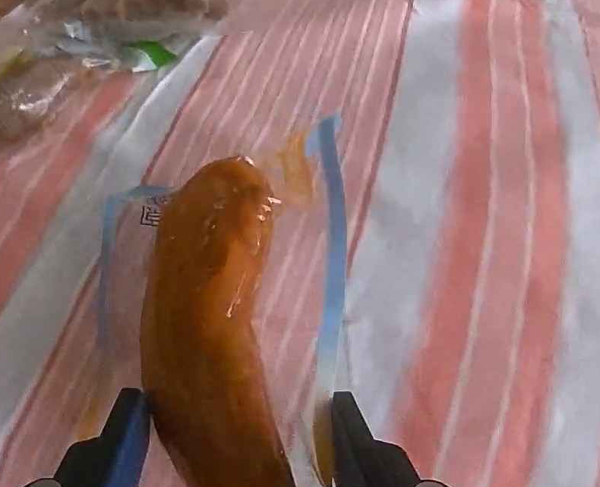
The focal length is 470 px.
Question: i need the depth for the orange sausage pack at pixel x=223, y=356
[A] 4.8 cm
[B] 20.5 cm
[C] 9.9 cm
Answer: [C]

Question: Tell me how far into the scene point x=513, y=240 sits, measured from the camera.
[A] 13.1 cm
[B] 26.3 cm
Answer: [A]

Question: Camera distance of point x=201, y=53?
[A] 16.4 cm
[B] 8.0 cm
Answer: [A]

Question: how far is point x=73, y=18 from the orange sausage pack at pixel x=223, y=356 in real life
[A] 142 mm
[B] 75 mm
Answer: [A]

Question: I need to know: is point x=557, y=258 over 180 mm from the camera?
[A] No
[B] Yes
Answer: [A]

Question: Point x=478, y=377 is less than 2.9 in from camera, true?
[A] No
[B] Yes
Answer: [A]

